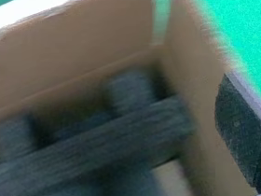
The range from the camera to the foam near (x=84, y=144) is 41.3 cm.
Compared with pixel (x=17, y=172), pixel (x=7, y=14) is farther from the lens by 12.8 cm.
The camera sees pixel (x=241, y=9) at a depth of 52.5 cm.
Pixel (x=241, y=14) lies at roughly 52.3 cm from the camera.
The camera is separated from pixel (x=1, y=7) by 53.9 cm.
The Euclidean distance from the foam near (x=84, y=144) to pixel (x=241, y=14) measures 26.1 cm.
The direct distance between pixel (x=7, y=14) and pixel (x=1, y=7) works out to 1.5 cm.
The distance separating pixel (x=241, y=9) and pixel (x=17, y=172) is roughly 33.3 cm.
